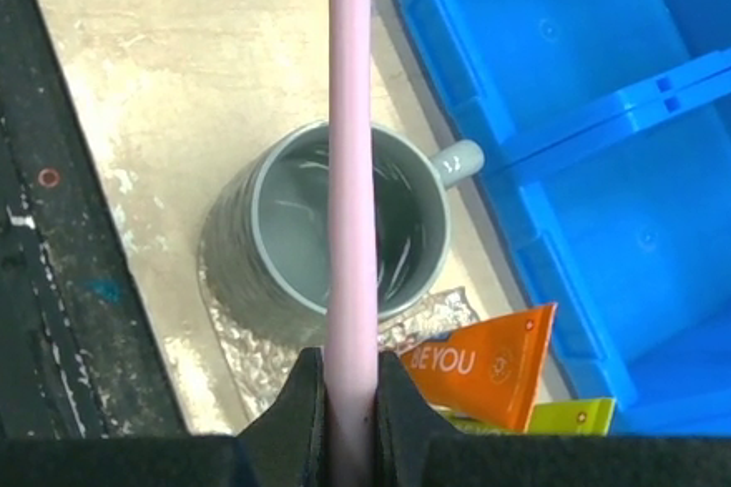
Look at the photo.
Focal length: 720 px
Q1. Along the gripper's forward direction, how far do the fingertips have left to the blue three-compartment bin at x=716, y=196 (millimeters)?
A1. 278 mm.

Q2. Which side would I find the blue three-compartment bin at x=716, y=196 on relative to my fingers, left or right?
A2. Right.

